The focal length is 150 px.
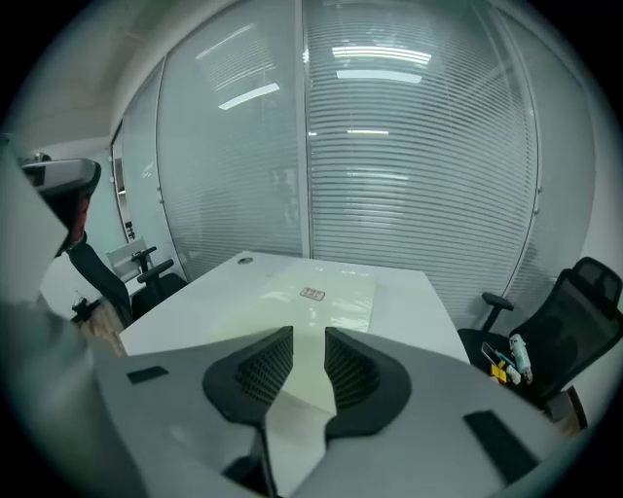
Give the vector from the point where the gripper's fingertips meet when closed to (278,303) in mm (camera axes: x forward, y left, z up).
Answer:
(239, 74, -80)

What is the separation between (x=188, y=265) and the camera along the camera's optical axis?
88.7cm

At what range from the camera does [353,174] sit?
1.440 feet

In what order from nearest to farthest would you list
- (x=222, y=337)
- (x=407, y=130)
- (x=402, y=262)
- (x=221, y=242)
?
(x=222, y=337) → (x=407, y=130) → (x=402, y=262) → (x=221, y=242)

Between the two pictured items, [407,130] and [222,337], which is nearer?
[222,337]

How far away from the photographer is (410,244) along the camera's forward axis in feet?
1.529

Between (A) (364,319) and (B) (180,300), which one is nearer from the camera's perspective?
(A) (364,319)

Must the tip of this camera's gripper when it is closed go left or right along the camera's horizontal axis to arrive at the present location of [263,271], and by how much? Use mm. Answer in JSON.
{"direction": "left", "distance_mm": 162}

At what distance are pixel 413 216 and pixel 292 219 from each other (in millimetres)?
436

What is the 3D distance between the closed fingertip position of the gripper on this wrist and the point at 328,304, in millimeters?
247

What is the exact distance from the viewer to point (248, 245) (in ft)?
2.187

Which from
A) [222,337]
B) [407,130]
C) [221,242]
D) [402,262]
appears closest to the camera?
[222,337]

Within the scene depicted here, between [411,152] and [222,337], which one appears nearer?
[222,337]

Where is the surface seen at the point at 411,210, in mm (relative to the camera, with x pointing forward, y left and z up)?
(425, -330, 131)

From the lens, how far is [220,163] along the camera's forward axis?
1.755ft

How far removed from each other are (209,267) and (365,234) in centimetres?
91.1

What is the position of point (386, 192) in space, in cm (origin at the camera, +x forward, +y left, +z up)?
(42.9, -24.4, 18.9)

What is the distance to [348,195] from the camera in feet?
1.544

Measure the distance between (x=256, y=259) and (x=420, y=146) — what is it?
716 millimetres

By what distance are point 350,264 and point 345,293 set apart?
6.74 inches

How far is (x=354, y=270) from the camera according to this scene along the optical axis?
1.553ft

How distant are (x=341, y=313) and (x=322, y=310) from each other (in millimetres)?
42

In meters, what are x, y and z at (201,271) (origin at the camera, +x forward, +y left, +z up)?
(0.865, 0.751, -0.149)

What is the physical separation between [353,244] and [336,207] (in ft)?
0.490

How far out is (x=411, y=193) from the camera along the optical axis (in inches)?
15.93

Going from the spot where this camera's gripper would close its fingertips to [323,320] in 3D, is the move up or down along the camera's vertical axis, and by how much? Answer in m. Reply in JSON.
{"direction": "down", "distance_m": 0.096}

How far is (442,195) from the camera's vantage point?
0.372 m
